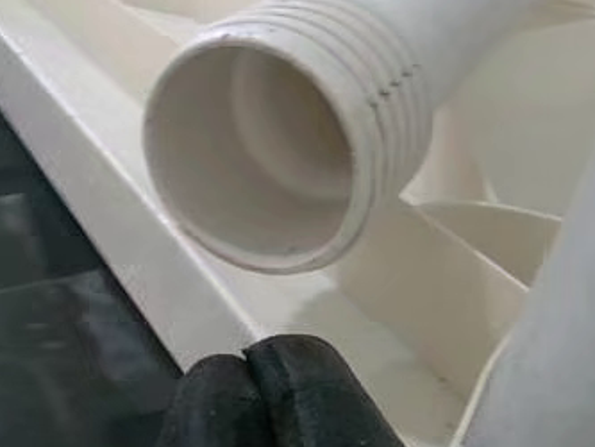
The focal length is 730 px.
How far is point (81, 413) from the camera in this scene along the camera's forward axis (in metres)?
0.159

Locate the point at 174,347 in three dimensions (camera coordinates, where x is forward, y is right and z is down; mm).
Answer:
(164, -28, 28)

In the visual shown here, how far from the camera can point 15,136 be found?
0.258m

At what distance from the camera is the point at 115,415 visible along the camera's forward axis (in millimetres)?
158

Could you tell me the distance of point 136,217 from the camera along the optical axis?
16.6 centimetres

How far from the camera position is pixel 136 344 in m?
0.177

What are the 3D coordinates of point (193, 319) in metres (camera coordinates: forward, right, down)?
(0.151, -0.022, 0.020)

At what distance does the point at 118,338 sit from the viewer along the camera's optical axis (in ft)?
0.584

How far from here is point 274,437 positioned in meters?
0.073

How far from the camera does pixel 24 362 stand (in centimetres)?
17.1

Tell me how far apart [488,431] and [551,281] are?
0.017 meters

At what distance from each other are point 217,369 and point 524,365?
34 mm

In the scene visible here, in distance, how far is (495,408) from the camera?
77 millimetres

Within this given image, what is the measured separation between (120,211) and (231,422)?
112 millimetres

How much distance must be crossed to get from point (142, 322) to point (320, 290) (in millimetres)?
49

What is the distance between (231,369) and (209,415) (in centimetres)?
1.3

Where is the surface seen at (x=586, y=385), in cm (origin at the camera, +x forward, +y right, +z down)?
(6.9, 2.6, 1.5)
